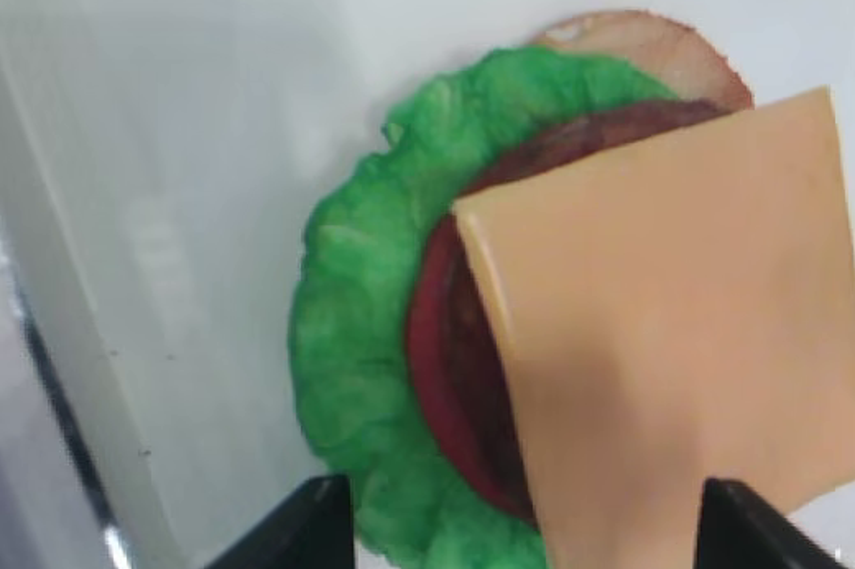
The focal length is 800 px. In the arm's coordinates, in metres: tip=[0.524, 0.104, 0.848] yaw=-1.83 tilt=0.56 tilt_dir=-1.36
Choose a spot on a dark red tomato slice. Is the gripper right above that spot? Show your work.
Dark red tomato slice: at (434, 344)
Going straight down, the gripper lands at: (415, 438)
Offset right in the image: about 0.001 m
Offset up in the image: about 0.020 m
Image right, in the arm's axes = (cos(yaw), sin(yaw)) = (cos(-1.83), sin(-1.83)) = (-0.256, -0.967)
Image up, in the arm's axes = (-sin(yaw), cos(yaw)) = (0.967, -0.256)
Move = offset right * image right + offset up * image up = 0.001 * (-0.256, -0.967) + 0.020 * (0.967, -0.256) = (0.019, -0.006) m
Target = tip + move = (0.524, 0.104) + (0.019, -0.006) = (0.543, 0.098) m
Distance to move = sqrt(0.019^2 + (-0.006)^2) = 0.01992 m
Lined up (within 0.02 m)? 0.01992 < 0.02, so yes
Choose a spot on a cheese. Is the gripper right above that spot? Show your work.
Cheese: at (668, 344)
Going straight down, the gripper lands at: (415, 438)
Offset right in the image: about 0.039 m
Offset up in the image: about 0.020 m
Image right, in the arm's axes = (cos(yaw), sin(yaw)) = (cos(-1.83), sin(-1.83)) = (-0.256, -0.967)
Image up, in the arm's axes = (-sin(yaw), cos(yaw)) = (0.967, -0.256)
Move = offset right * image right + offset up * image up = 0.039 * (-0.256, -0.967) + 0.020 * (0.967, -0.256) = (0.009, -0.043) m
Target = tip + move = (0.524, 0.104) + (0.009, -0.043) = (0.533, 0.061) m
Distance to move = sqrt(0.009^2 + (-0.043)^2) = 0.044 m
Lined up (within 0.02 m)? 0.044 >= 0.02, so no
